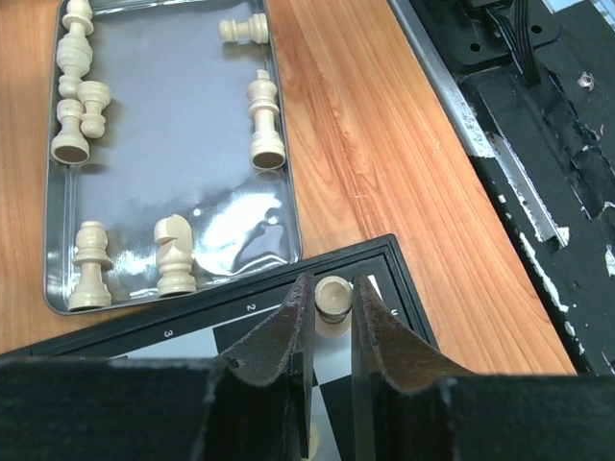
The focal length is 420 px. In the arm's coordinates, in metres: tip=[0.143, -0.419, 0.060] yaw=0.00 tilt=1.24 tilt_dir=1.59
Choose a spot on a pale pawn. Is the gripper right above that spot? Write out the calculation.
Pale pawn: pixel (332, 301)
Where the gripper would land: (341, 307)
Error right in the image ≈ -0.001 m
Error up in the image ≈ -0.007 m
Image right, in the arm's axes = (cos(yaw), sin(yaw)) = (cos(0.00), sin(0.00)) = (1.000, 0.000)
Image up, in the arm's axes = (-sin(yaw), cos(yaw)) = (0.000, 1.000)
Move = error right × image right + error up × image up = -0.001 × (1.000, 0.000) + (-0.007) × (0.000, 1.000) = (-0.001, -0.007) m
New position = tip + move = (0.143, -0.419) + (-0.001, -0.007) = (0.142, -0.426) m
Length of the move = √((-0.001)² + (-0.007)²) = 0.007 m
Lined up (within 0.02 m)? 0.007 < 0.02, so yes
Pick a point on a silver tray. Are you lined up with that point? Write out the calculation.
Silver tray: pixel (175, 126)
Where the gripper would land: (341, 307)
Error right in the image ≈ -0.092 m
Error up in the image ≈ 0.097 m
Image right, in the arm's axes = (cos(yaw), sin(yaw)) = (cos(0.00), sin(0.00)) = (1.000, 0.000)
Image up, in the arm's axes = (-sin(yaw), cos(yaw)) = (0.000, 1.000)
Move = error right × image right + error up × image up = -0.092 × (1.000, 0.000) + 0.097 × (0.000, 1.000) = (-0.092, 0.097) m
New position = tip + move = (0.143, -0.419) + (-0.092, 0.097) = (0.051, -0.322) m
Length of the move = √((-0.092)² + 0.097²) = 0.134 m
Lined up (within 0.02 m)? 0.134 ≥ 0.02, so no
